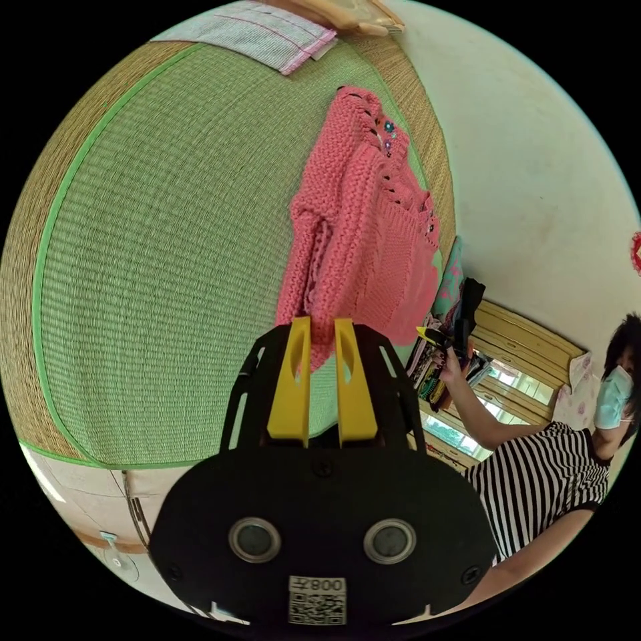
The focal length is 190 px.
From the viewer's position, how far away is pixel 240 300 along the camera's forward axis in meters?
0.159

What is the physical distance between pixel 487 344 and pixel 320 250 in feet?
5.288

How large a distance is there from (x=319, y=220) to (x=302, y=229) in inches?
0.66

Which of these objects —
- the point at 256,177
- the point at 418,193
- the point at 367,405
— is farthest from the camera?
the point at 418,193

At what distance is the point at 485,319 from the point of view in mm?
1161

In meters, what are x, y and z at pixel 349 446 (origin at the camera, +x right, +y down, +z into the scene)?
(0.009, 0.044, 0.061)

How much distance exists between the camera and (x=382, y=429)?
0.063 meters

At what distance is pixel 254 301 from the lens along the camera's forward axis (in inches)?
6.73

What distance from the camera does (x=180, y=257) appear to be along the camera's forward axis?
0.108 metres

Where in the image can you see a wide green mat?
[153, 266]

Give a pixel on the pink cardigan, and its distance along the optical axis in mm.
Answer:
(360, 220), 137 mm

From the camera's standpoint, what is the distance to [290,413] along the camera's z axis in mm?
69

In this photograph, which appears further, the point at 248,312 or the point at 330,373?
the point at 330,373

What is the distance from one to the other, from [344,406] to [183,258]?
0.472ft

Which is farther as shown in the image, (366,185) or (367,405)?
(366,185)

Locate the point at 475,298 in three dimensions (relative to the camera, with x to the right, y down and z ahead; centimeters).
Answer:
(93.3, -17.8, 93.1)

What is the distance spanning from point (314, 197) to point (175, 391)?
0.215 metres

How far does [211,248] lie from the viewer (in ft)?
0.402

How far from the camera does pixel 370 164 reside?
0.385ft
